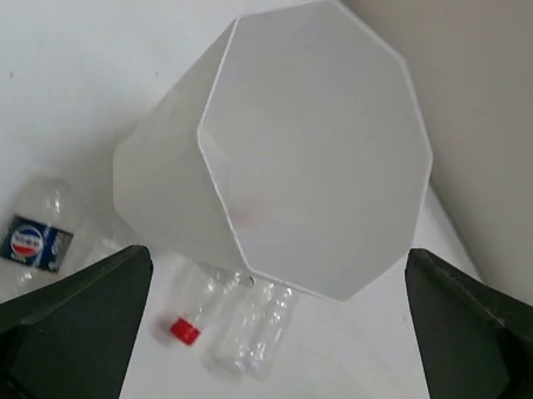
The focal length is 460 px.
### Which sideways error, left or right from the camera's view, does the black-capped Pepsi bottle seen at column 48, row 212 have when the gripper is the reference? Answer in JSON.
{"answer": "left"}

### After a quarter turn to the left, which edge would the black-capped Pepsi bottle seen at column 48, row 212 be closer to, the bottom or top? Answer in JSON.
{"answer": "bottom"}

